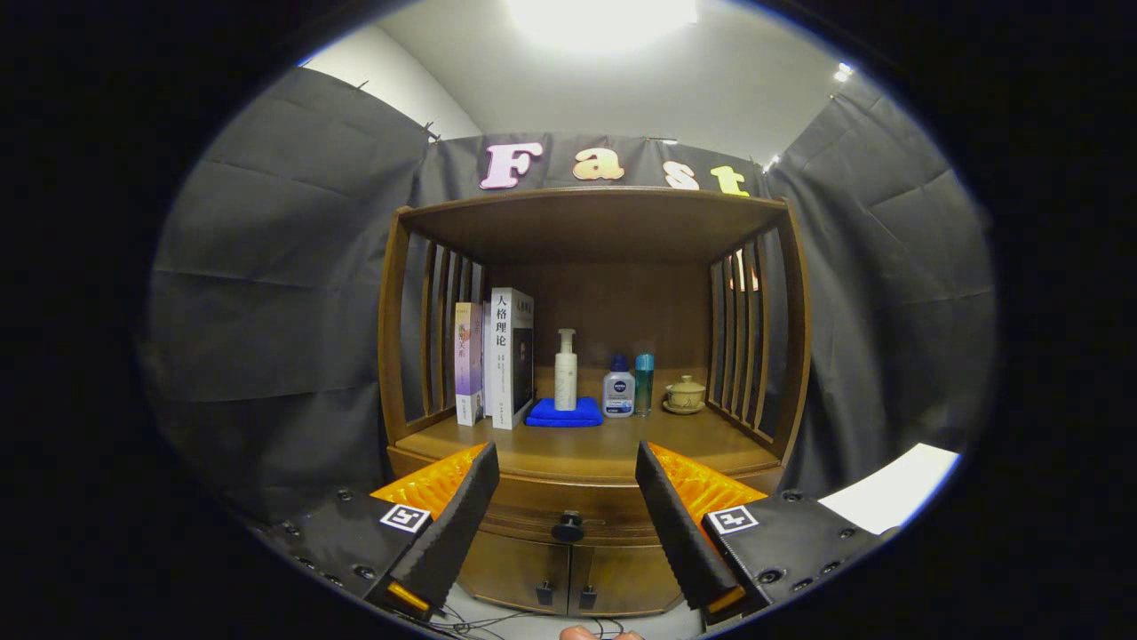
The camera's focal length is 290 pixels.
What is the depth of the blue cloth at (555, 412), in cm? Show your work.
Actual span: about 12.3 cm
Edges: (530, 412), (600, 412)
Apparent span = 600 - 530 = 70 px
Distance = focal length * actual span / apparent span = 290 * 12.3 / 70 = 51.0 cm
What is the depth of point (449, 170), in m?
1.15
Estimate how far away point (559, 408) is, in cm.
53.7
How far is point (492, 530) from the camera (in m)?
0.29
